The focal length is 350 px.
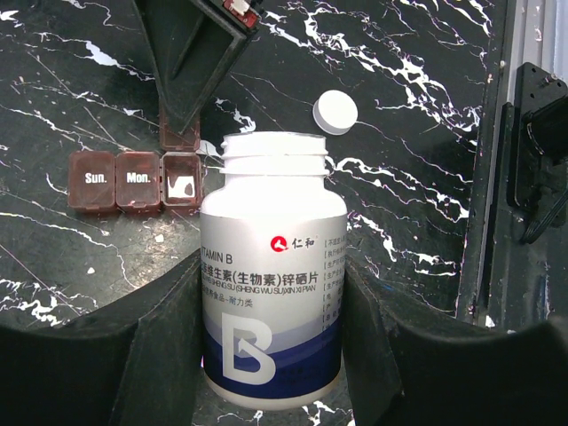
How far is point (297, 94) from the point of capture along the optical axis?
0.317m

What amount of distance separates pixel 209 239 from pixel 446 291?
27.0 cm

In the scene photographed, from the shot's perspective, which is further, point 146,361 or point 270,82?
point 270,82

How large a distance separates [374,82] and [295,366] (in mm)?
316

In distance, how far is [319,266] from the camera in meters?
0.103

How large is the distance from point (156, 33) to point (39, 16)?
137 mm

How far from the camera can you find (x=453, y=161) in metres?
0.351

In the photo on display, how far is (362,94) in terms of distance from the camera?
1.112ft

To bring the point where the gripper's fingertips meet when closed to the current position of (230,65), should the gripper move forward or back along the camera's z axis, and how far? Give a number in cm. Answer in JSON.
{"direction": "forward", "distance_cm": 5.9}

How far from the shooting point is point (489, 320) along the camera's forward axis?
317mm

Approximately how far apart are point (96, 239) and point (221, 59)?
0.479 ft

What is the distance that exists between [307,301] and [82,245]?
0.193 m

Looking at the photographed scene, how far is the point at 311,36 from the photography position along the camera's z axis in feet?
1.116

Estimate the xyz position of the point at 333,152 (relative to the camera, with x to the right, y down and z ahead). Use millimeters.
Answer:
(50, -57, 312)

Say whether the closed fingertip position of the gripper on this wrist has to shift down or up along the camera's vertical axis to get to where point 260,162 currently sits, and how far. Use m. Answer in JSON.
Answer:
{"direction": "up", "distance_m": 0.034}

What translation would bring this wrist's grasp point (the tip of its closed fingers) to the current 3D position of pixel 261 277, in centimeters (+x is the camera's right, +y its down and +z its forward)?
(-0.3, -0.1, -5.0)

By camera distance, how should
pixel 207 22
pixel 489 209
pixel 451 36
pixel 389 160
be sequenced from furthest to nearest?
1. pixel 451 36
2. pixel 489 209
3. pixel 389 160
4. pixel 207 22

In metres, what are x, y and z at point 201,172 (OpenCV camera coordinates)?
(-0.059, -0.034, 0.272)

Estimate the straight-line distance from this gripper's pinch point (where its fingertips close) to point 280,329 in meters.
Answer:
0.050

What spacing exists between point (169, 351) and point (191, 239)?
0.170 m

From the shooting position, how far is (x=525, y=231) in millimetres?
357

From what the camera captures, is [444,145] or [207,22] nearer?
[207,22]

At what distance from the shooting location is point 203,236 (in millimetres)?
113

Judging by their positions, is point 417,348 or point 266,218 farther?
point 266,218

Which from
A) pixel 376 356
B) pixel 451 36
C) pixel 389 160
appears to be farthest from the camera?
pixel 451 36

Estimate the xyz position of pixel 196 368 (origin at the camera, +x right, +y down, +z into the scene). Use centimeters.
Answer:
(-2.8, 5.3, 12.0)

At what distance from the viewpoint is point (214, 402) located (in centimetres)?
23.2
